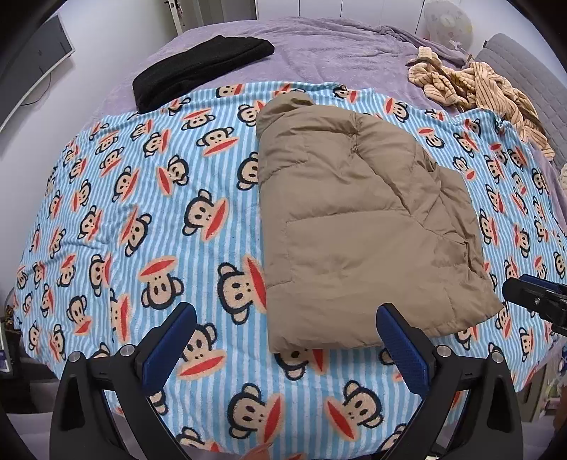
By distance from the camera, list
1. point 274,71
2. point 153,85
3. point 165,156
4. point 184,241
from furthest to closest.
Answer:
1. point 274,71
2. point 153,85
3. point 165,156
4. point 184,241

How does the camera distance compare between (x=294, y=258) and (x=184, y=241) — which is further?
(x=184, y=241)

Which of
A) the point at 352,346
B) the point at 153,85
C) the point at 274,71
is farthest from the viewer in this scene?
the point at 274,71

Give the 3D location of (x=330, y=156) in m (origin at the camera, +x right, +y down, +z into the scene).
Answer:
(0.050, -0.095, 0.227)

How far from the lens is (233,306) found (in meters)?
0.267

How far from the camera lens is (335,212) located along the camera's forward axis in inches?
7.96

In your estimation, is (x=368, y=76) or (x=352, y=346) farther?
(x=368, y=76)

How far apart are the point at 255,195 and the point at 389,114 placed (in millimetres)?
408

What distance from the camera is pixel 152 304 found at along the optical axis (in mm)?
261

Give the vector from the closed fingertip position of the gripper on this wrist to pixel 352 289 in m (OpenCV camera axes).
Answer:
(0.056, 0.005, 0.043)

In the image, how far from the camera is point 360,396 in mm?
209

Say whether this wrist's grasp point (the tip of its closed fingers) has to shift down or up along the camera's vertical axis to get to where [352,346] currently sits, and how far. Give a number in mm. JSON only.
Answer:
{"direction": "down", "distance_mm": 56}

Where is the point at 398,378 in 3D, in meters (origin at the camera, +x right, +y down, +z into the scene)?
(0.147, 0.179, 0.216)

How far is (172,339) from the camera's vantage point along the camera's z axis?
3.23 inches

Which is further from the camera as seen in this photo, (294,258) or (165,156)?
(165,156)

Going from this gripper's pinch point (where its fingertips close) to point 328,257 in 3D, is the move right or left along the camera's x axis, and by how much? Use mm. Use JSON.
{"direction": "right", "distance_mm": 37}

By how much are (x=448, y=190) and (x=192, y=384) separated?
1.441 feet

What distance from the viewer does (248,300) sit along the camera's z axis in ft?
0.890

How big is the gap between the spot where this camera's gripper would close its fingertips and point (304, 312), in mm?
57

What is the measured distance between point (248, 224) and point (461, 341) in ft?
1.275

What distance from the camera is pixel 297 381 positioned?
226 millimetres

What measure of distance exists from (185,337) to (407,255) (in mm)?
187

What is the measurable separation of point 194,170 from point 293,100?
201 millimetres

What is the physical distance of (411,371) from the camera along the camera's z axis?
65mm

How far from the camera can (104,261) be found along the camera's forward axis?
289 millimetres

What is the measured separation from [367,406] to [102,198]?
586 mm

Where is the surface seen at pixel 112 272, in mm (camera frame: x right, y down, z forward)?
(-290, 52, 279)
